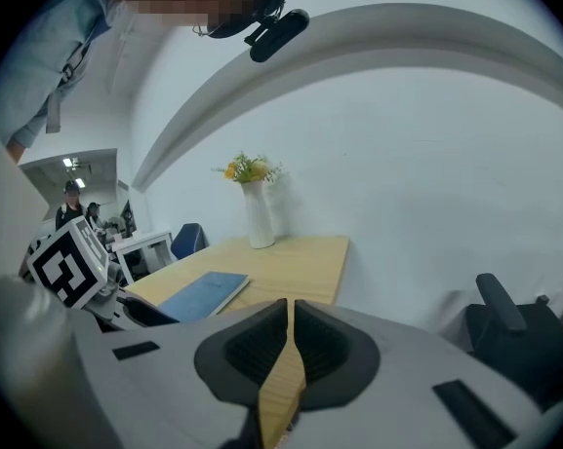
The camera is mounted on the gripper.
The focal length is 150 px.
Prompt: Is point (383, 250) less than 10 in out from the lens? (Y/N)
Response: N.

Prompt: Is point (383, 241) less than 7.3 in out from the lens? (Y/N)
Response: N.

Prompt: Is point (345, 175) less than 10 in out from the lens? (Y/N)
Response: N.

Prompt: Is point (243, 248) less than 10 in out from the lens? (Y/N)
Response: N.

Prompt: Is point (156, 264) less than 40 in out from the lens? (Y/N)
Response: N.

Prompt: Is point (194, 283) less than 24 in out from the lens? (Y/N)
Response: Y.

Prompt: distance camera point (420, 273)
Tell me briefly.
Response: I'd estimate 15.6 in.

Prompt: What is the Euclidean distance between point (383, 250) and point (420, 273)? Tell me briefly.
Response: I get 6.8 in.

